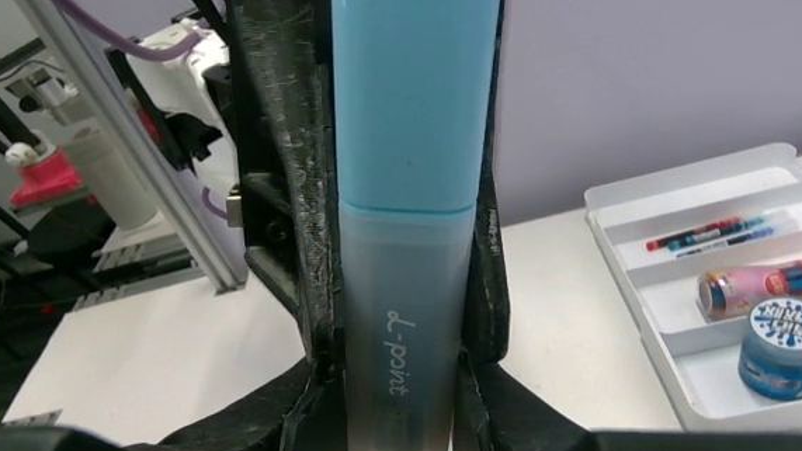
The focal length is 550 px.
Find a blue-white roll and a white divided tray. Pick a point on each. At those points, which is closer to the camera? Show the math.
Blue-white roll: at (787, 342), depth ~ 45.0 cm
White divided tray: at (694, 351), depth ~ 54.1 cm
Comparison: 45.0 < 54.1
Closer: blue-white roll
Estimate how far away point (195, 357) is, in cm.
72.5
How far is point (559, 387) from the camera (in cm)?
55.8
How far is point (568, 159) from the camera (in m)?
0.761
